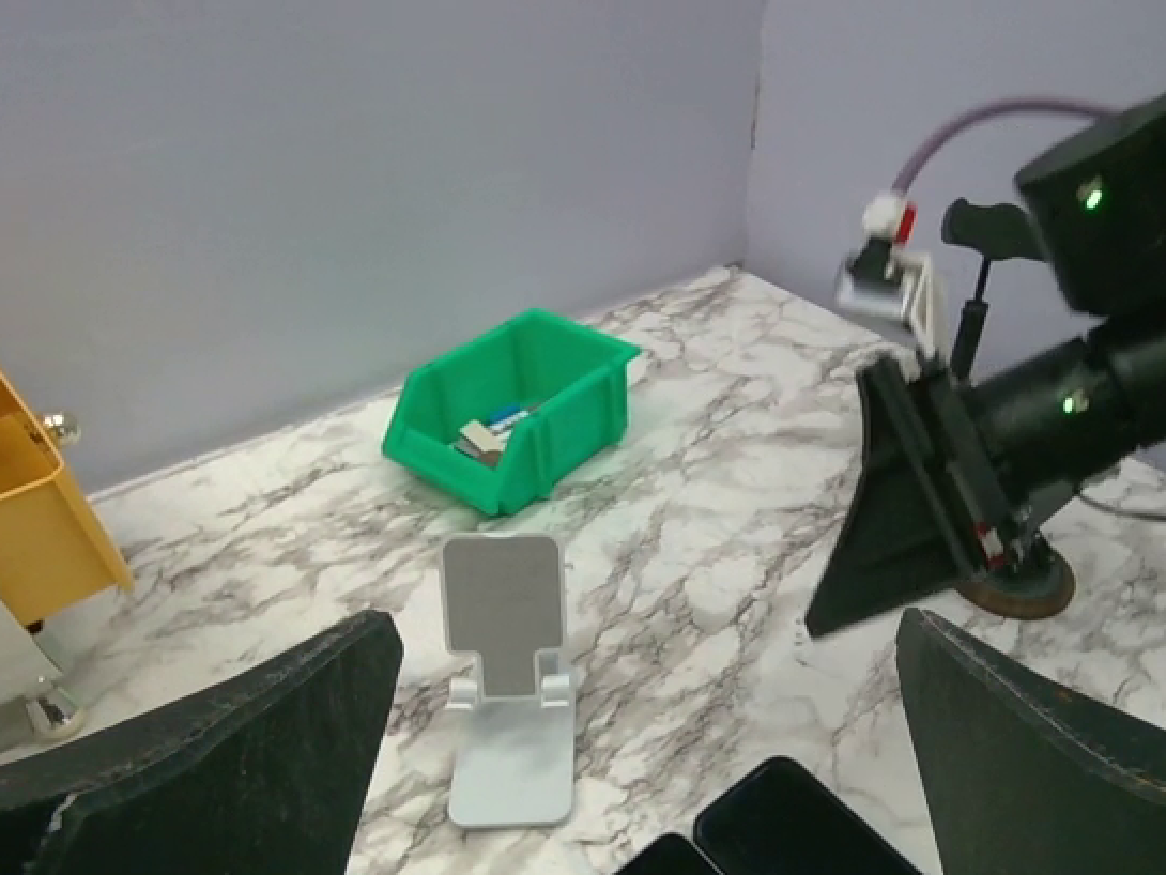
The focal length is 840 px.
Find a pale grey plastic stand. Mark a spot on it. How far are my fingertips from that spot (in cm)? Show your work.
Where the fingertips would meet: at (647, 630), depth ≈ 14.9 cm
Pale grey plastic stand: at (499, 578), depth ≈ 44.3 cm
Forward = object depth − fingertip depth = 44.3 − 14.9 = 29.4 cm
Right of the fingertips ≈ -9.1 cm
Down from the fingertips ≈ 1.0 cm
Distance = √(forward² + right² + down²) = √(29.4² + (-9.1)² + 1.0²) = 30.8 cm
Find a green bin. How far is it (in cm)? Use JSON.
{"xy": [542, 362], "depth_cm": 73.0}
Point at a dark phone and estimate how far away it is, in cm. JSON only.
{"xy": [779, 835], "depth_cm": 44.1}
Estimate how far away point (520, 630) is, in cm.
45.1
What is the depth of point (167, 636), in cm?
53.5
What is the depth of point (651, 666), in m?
0.535
